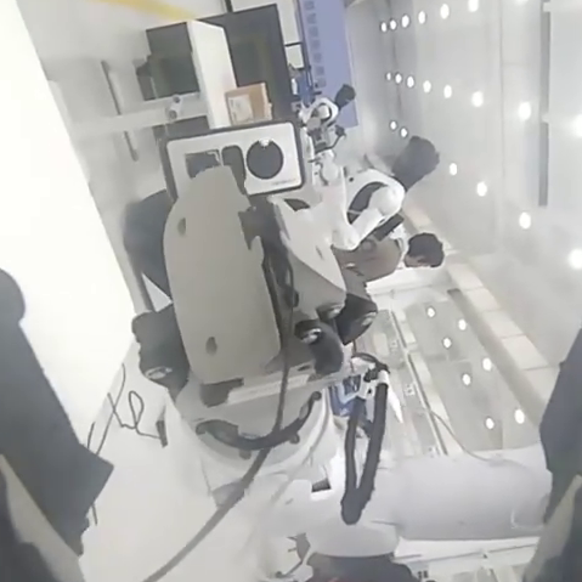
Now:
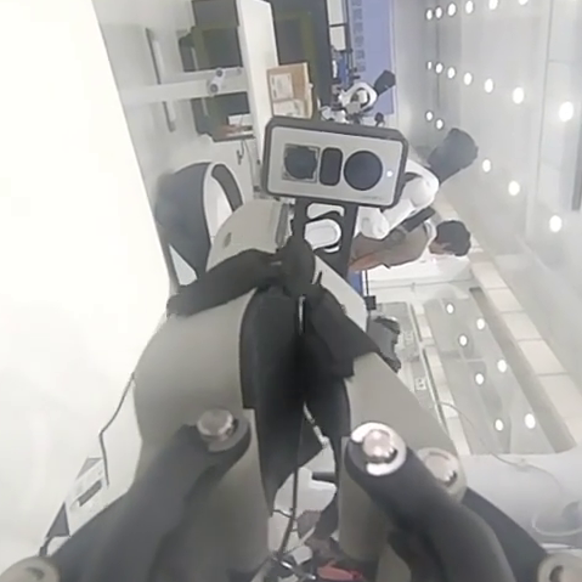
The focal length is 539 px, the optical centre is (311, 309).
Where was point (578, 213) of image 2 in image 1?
[546, 208]
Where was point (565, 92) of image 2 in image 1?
[522, 93]
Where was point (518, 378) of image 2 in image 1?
[503, 375]
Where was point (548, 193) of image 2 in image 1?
[515, 192]
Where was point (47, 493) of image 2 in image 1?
hidden
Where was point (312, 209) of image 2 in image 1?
moved
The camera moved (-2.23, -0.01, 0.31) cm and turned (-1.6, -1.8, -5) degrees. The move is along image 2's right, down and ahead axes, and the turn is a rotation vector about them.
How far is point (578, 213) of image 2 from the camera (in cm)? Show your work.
Match in image 1: (546, 208)
Lens distortion: small
With the camera's turn undone = (546, 208) rotated by (1.6, 1.8, 5) degrees = (576, 213)
Shift in x = 576 − 578 = -2 px, too small to triangulate
Depth by eye ≈ 563.5 cm
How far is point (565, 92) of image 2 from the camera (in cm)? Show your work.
Match in image 1: (522, 93)
Lens distortion: small
With the camera's turn undone = (522, 93) rotated by (1.6, 1.8, 5) degrees = (564, 93)
Shift in x = 564 − 565 = -1 px, too small to triangulate
Depth by eye ≈ 568.1 cm
